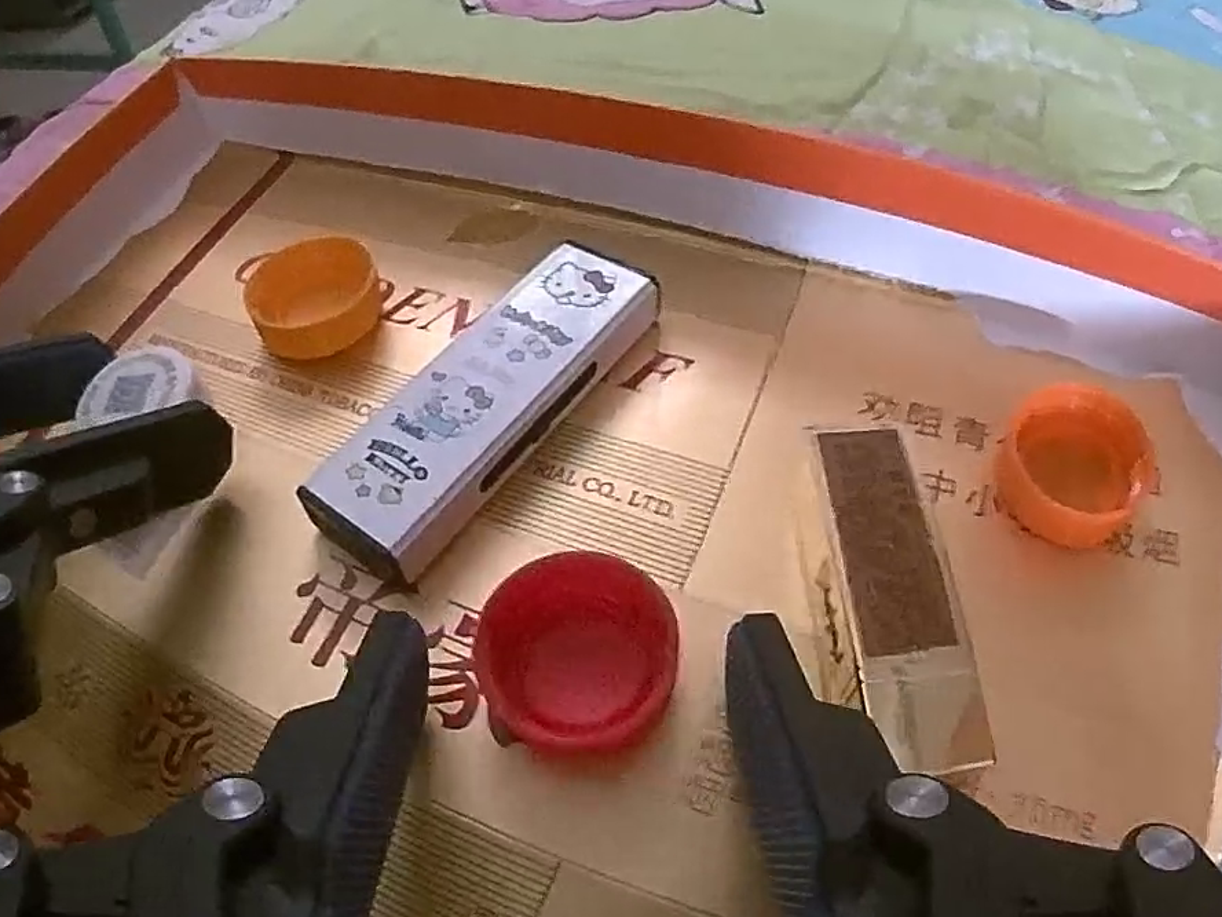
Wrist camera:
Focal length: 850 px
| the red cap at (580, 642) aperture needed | 3.0 centimeters |
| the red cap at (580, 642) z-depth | 12.8 centimeters |
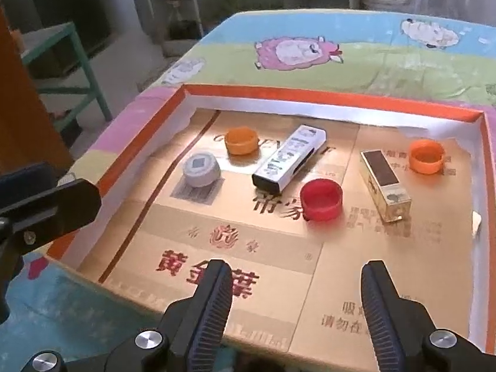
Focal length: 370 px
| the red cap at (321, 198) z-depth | 26.3 centimeters |
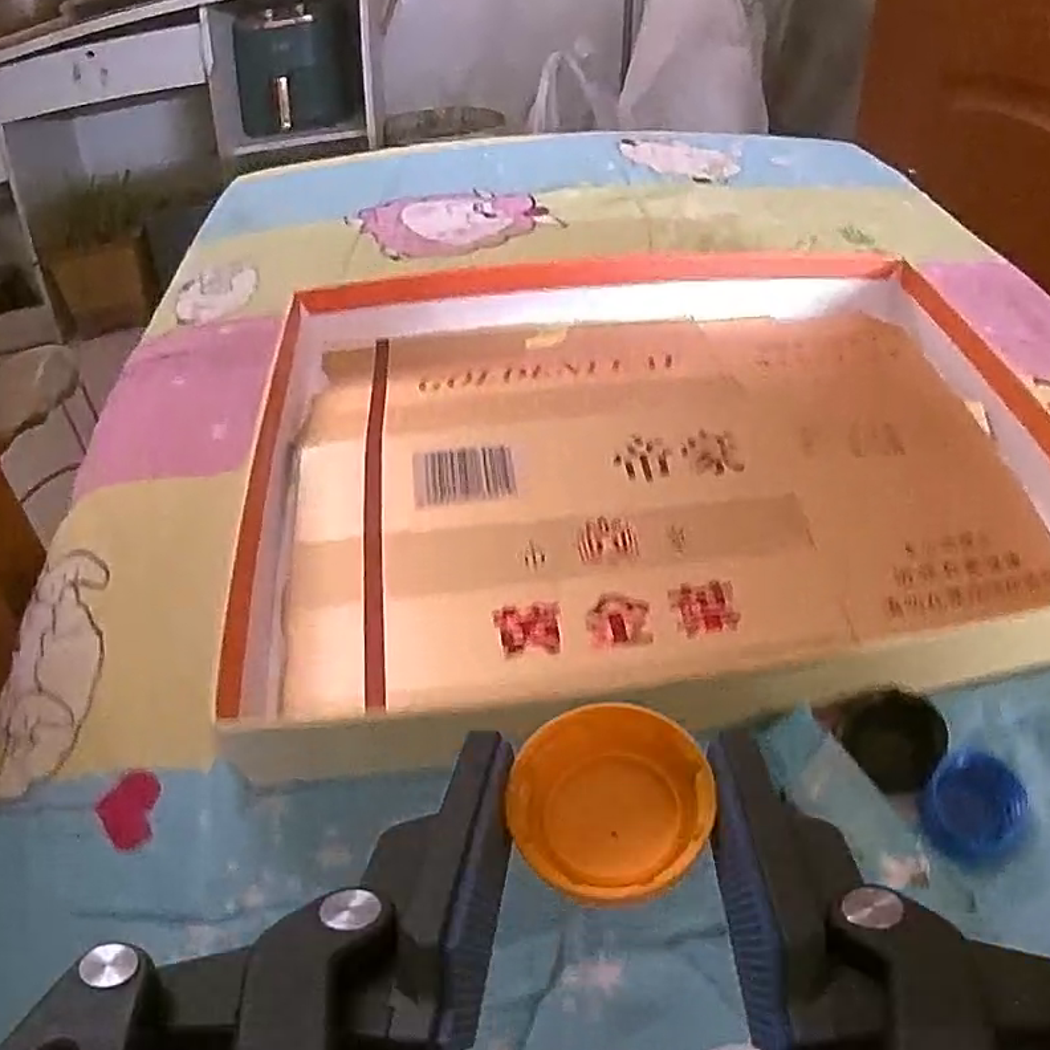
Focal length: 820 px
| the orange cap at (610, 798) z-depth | 11.4 centimeters |
